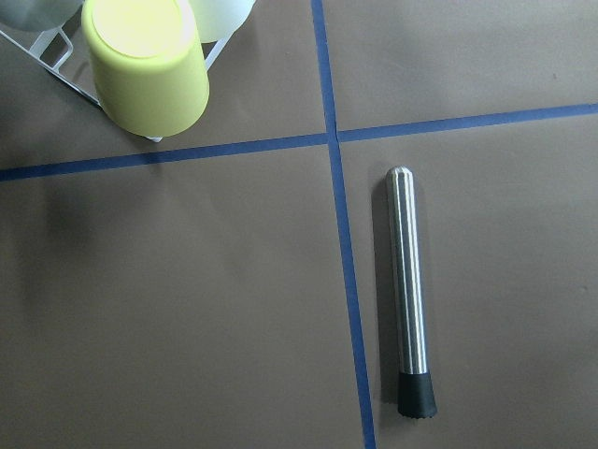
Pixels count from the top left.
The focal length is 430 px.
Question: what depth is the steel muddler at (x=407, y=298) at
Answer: 36.2 cm

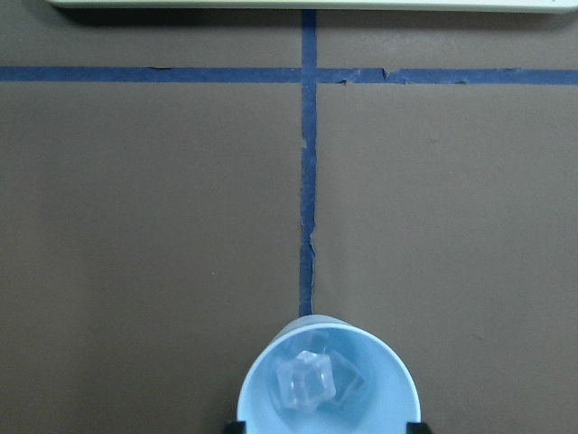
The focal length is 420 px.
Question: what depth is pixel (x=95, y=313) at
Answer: 26.1 cm

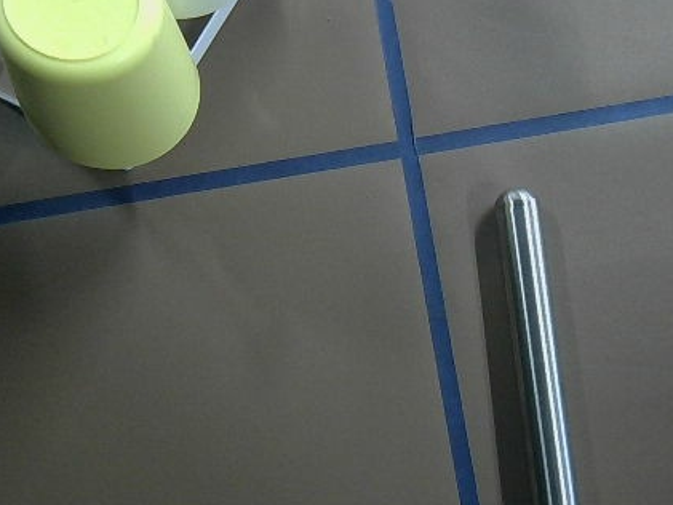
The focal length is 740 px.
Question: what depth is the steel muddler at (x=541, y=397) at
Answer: 37.6 cm

